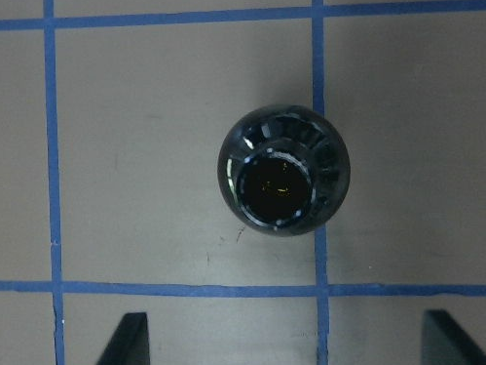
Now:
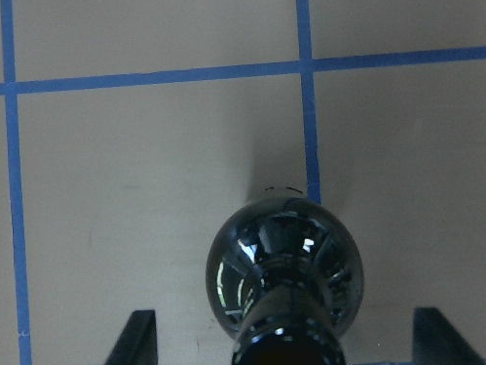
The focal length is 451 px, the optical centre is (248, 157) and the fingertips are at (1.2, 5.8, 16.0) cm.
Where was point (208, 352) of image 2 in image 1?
[217, 267]
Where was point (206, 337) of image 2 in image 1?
[216, 253]
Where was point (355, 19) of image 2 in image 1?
out of view
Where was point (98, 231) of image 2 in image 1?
[123, 157]
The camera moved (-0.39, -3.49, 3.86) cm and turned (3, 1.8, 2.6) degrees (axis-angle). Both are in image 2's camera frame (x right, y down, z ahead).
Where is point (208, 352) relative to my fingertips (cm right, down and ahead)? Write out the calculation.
Same point in image 1: (217, 267)
Lens distortion: small
Corrected for the turn = (217, 267) rotated by (-3, -1.8, -2.6) degrees = (208, 294)
Disparity in y = 294 - 352 = -58 px
Pixels from centre = 294 - 157 = 137 px
Depth = (focal length · move down - pixels from centre · move ahead) / disparity = (451 · (-3.49) - 137 · 3.86) / (-58) = (-1573.99 - 528.82) / (-58) = -2102.81 / (-58) = 36.3 cm
Right of the camera = (x - centre x) · depth / focal length = (208 - 248) · 36.3 / 451 = -3.2 cm
Down from the camera = (y - centre y) · depth / focal length = (352 - 157) · 36.3 / 451 = 15.7 cm
From the fingertips = (right, down, depth) - fingertips = (-3.2, 15.7, 36.3) - (1.2, 5.8, 16.0) = (-4.4, 9.9, 20.3) cm
If I closed now, would that point be between the fingertips? no
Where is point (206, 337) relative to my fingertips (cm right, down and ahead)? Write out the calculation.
Same point in image 1: (216, 253)
Lens distortion: small
Corrected for the turn = (216, 253) rotated by (-3, -1.8, -2.6) degrees = (206, 280)
Disparity in y = 280 - 337 = -57 px
Pixels from centre = 280 - 157 = 123 px
Depth = (focal length · move down - pixels from centre · move ahead) / disparity = (451 · (-3.49) - 123 · 3.86) / (-57) = (-1573.99 - 474.78) / (-57) = -2048.77 / (-57) = 35.9 cm
Right of the camera = (x - centre x) · depth / focal length = (206 - 248) · 35.9 / 451 = -3.3 cm
Down from the camera = (y - centre y) · depth / focal length = (337 - 157) · 35.9 / 451 = 14.3 cm
From the fingertips = (right, down, depth) - fingertips = (-3.3, 14.3, 35.9) - (1.2, 5.8, 16.0) = (-4.5, 8.5, 19.9) cm
If I closed now, would that point be between the fingertips? no
